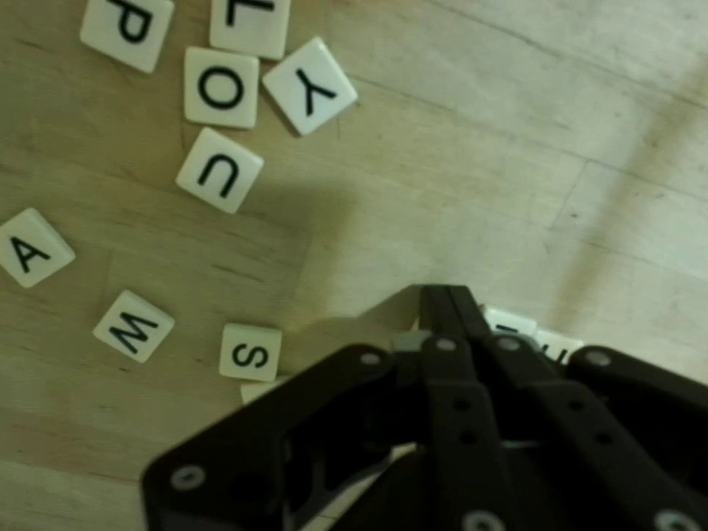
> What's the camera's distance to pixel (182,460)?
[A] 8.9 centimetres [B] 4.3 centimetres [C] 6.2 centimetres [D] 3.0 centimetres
[A]
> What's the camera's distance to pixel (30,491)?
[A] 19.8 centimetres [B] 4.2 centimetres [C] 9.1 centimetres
[A]
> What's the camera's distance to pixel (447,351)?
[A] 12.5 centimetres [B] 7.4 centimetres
[A]
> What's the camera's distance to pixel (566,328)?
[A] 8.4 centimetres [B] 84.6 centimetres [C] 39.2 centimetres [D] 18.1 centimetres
[D]
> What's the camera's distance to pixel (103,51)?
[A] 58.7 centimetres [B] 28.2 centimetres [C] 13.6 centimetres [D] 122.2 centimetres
[C]
